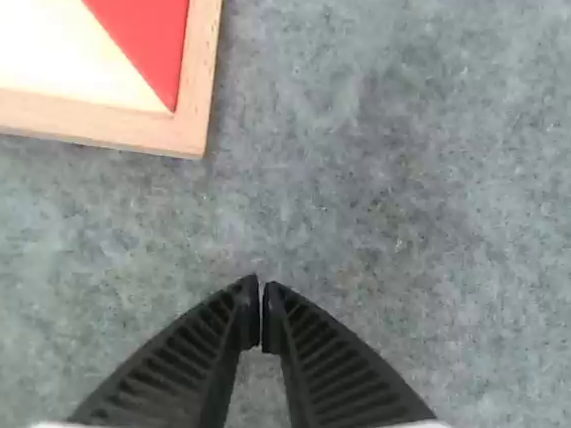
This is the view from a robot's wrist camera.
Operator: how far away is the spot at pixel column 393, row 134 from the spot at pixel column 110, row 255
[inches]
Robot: Somewhere around 3.9 inches.
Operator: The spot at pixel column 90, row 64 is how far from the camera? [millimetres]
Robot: 132 millimetres.
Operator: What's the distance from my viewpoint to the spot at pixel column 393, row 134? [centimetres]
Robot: Depth: 15.6 centimetres.
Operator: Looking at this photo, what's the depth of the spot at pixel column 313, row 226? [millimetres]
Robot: Depth: 146 millimetres.
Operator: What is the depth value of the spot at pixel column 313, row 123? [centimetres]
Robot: Around 15.0 centimetres.
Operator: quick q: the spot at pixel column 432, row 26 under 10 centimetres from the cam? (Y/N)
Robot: N
